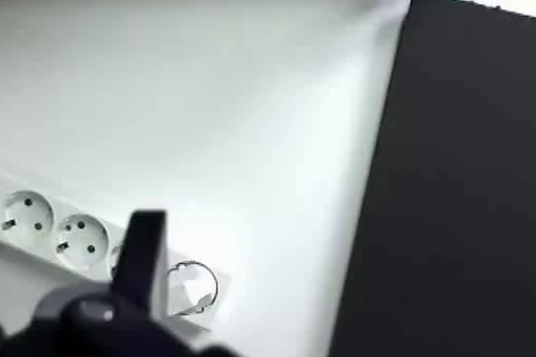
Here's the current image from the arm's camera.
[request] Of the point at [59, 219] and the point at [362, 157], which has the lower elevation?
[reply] point at [362, 157]
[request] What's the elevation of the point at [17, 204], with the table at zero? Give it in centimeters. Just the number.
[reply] 3.4
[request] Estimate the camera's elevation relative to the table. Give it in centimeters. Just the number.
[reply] 58.4
